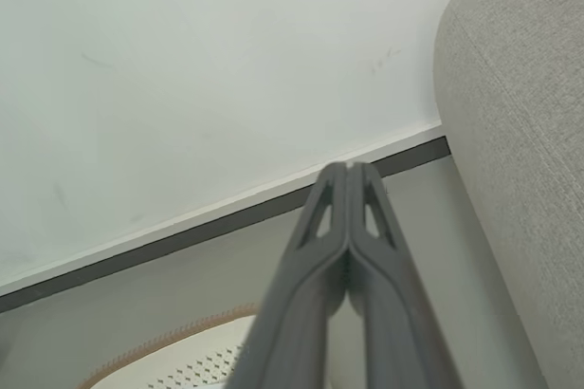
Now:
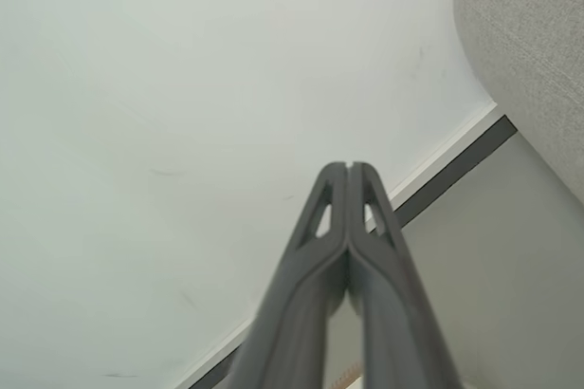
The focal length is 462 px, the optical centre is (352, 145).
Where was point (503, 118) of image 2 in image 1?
[441, 138]
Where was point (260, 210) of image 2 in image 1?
[174, 137]
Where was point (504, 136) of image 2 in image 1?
[432, 156]
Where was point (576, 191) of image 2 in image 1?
[493, 217]
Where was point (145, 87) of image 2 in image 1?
out of view
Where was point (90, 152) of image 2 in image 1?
[19, 5]
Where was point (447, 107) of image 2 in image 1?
[391, 111]
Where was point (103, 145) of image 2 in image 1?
[37, 5]
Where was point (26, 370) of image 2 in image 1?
out of view
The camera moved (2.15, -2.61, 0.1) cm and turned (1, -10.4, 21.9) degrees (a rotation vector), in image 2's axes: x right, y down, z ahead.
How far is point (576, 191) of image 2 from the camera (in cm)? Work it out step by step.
Same point in image 1: (493, 217)
Lens distortion: small
Without the rotation = (493, 217) rotated by (-1, 10.4, -21.9) degrees = (610, 152)
Disparity in y = 152 - 191 = -39 px
Pixels from centre = 152 - 145 = 7 px
Depth = (focal length · move down - pixels from centre · move ahead) / disparity = (462 · (-2.61) - 7 · 0.1) / (-39) = (-1205.82 - 0.7) / (-39) = -1206.52 / (-39) = 30.9 cm
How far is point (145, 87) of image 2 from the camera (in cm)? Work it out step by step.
Same point in image 1: out of view, so can't triangulate
Estimated depth ≈ 60.8 cm
